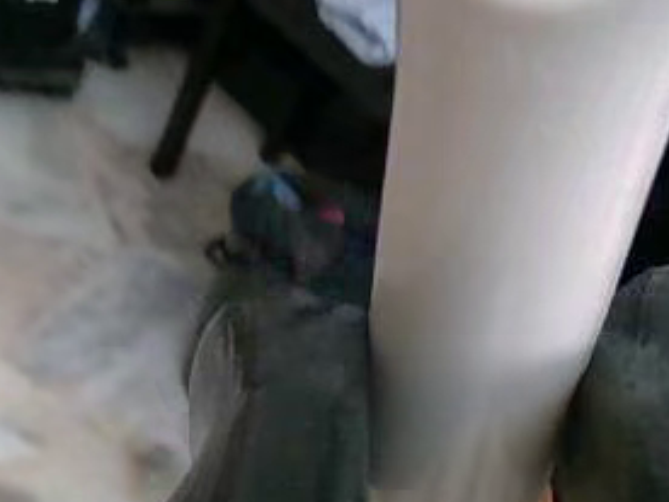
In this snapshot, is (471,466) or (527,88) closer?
(527,88)

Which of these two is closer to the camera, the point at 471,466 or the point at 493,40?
the point at 493,40

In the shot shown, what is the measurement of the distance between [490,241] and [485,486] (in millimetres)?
29

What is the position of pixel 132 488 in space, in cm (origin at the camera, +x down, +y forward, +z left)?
(26.8, 111.6, 22.7)

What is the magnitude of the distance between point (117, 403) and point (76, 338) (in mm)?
112

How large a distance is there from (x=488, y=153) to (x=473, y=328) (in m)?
0.016

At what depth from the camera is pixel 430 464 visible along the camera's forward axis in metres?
0.091

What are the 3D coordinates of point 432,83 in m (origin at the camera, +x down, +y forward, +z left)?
(-0.012, 0.071, -0.007)

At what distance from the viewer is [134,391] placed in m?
1.235

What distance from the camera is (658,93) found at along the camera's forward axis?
2.74 inches

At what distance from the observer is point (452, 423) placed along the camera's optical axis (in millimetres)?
87

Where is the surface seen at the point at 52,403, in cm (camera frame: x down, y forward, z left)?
(17.9, 116.5, 32.8)

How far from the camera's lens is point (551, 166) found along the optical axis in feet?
0.232

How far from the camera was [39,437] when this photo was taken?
3.677 feet

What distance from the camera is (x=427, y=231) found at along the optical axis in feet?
0.258

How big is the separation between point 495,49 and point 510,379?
30 mm

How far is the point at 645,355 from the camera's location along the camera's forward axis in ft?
0.267

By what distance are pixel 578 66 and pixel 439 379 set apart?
0.102 ft

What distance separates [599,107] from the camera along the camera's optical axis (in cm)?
6.8
